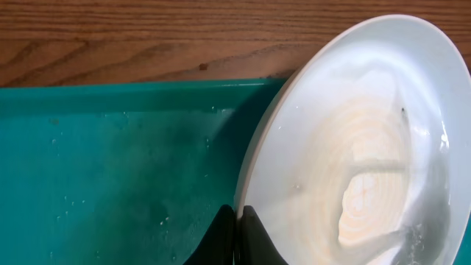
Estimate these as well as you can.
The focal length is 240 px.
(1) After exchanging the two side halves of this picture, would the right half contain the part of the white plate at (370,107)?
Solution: no
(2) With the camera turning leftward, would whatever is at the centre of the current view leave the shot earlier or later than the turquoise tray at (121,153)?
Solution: earlier
